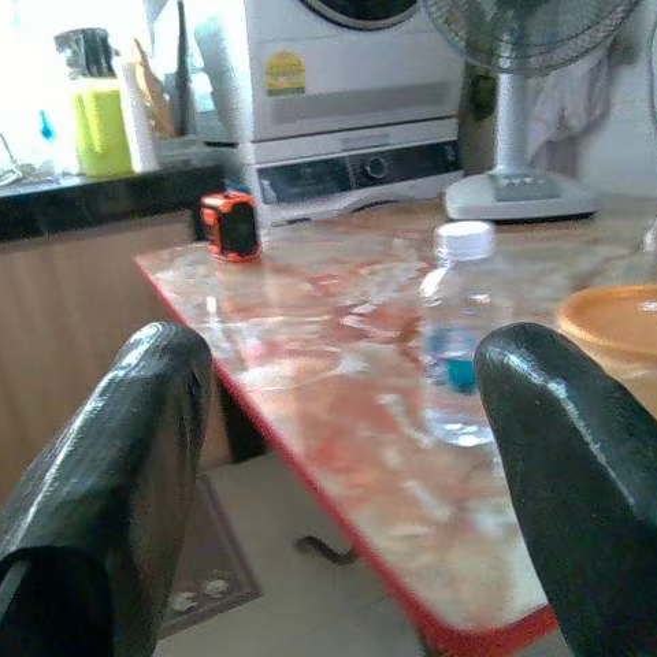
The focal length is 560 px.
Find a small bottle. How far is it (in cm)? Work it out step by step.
Location: (464, 304)
Edges: (464, 222), (469, 445)
Size in pixels = √((469 − 464)² + (445 − 222)²) = 223 px
Real size ≈ 14.0 cm
Depth = focal length × real size ÷ size in pixels = 560 × 14.0 ÷ 223 = 35.2 cm
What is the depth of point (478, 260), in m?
0.33
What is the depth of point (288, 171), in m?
1.27
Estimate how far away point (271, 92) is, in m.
1.20
